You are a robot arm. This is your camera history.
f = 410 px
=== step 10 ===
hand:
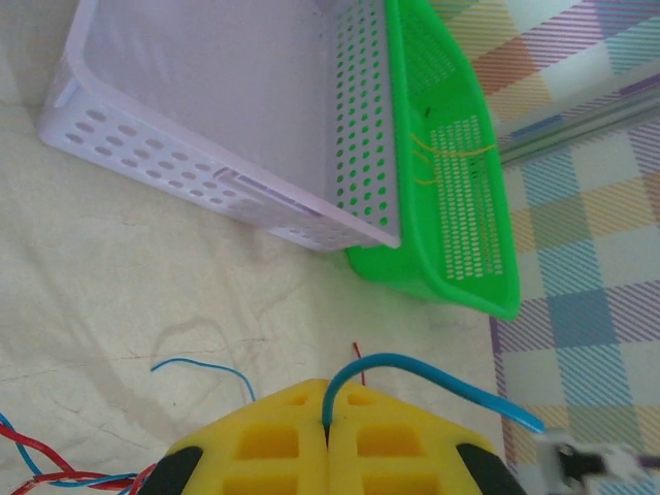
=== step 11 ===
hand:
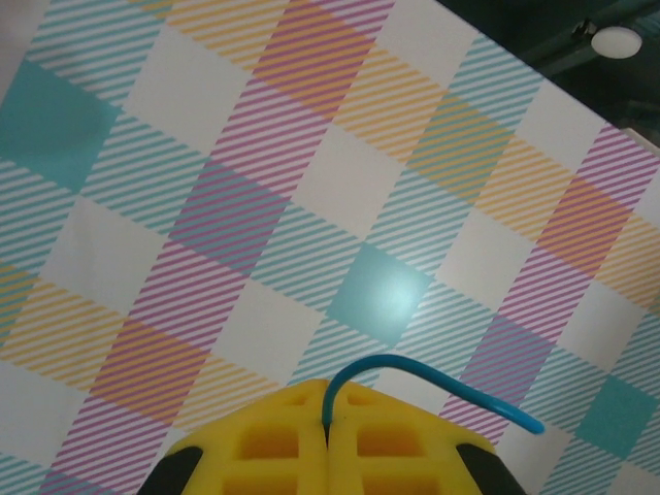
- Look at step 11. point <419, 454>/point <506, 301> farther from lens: point <506, 301>
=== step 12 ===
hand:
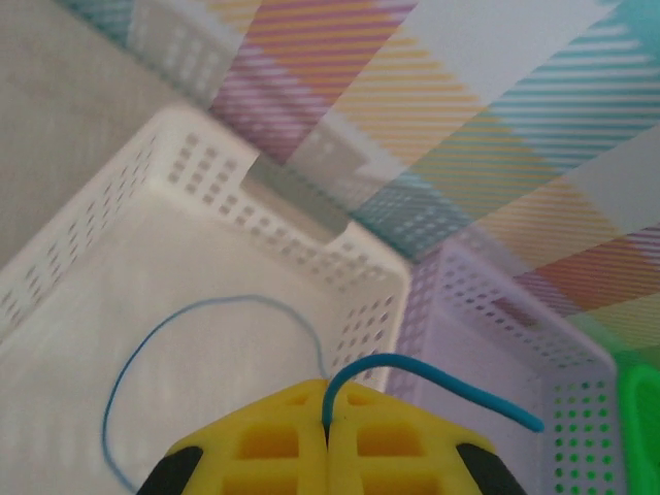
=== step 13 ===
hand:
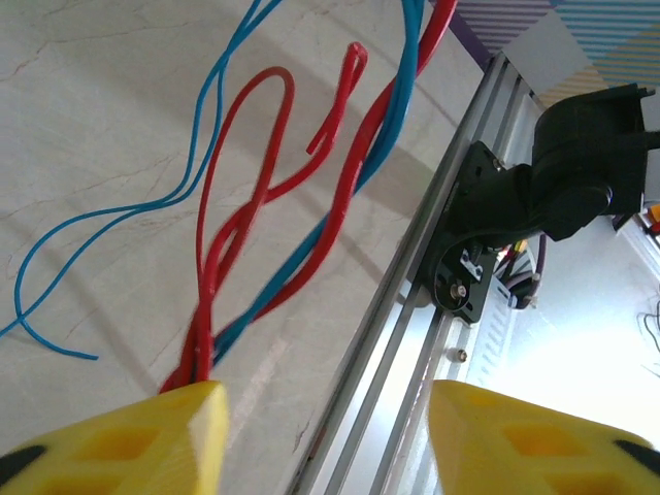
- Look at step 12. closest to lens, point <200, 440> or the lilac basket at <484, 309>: point <200, 440>
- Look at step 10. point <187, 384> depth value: 251 mm
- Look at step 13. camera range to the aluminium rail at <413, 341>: 302 mm
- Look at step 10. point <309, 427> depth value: 70 mm
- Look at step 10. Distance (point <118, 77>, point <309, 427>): 273 mm
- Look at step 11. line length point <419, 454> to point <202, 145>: 367 mm
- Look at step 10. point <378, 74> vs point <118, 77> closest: point <118, 77>
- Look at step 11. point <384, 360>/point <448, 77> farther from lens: point <448, 77>
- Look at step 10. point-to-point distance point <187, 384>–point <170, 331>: 34 mm
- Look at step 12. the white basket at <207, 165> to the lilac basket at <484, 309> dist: 299 mm
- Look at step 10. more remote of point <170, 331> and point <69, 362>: point <170, 331>
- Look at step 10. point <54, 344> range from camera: 203 mm
